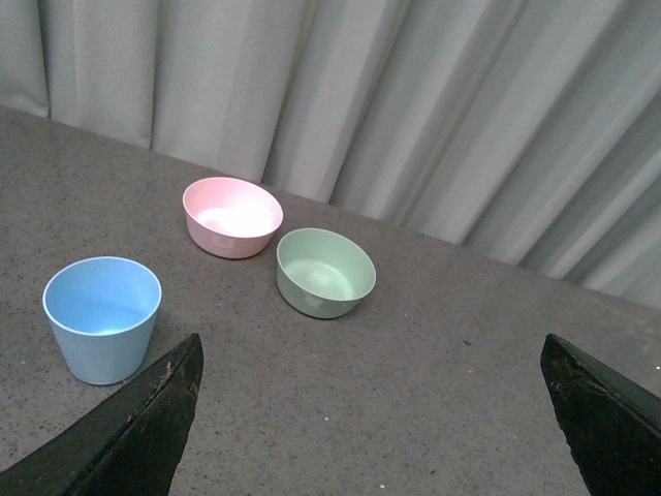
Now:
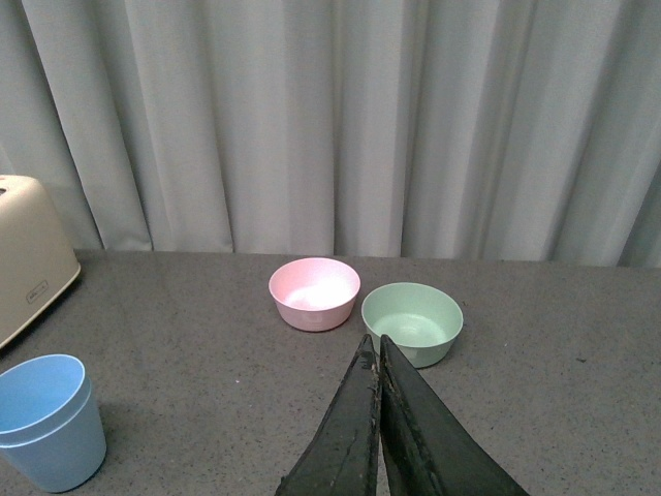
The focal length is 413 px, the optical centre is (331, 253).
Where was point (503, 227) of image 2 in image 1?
[432, 203]
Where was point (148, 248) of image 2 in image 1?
[43, 114]
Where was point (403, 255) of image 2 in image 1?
[331, 203]
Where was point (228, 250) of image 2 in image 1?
[144, 145]
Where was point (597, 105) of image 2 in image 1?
[553, 112]
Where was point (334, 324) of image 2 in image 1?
[244, 255]
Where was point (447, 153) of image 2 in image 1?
[404, 112]
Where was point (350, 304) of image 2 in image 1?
[266, 238]
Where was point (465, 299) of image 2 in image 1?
[380, 262]
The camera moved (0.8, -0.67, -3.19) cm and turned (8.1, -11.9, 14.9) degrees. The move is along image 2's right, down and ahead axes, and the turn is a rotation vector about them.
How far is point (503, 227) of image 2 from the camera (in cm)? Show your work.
In image 1: (432, 203)
Lens distortion: small
Corrected for the turn = (432, 203) rotated by (-8.1, 11.9, -14.9) degrees = (516, 222)
Parallax in x = 516 - 503 = 13 px
Pixels from centre = 516 - 331 = 185 px
Depth = (focal length * move right - pixels from centre * move ahead) / parallax = (413 * 0.8 - 185 * (-3.19)) / 13 = (330.4 - (-590.15)) / 13 = 920.55 / 13 = 70.8 cm
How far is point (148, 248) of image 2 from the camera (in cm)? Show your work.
In image 1: (43, 114)
Lens distortion: small
Corrected for the turn = (43, 114) rotated by (-8.1, 11.9, -14.9) degrees = (145, 245)
Parallax in x = 145 - 148 = -3 px, too small to triangulate
Depth by eye: about 71.5 cm
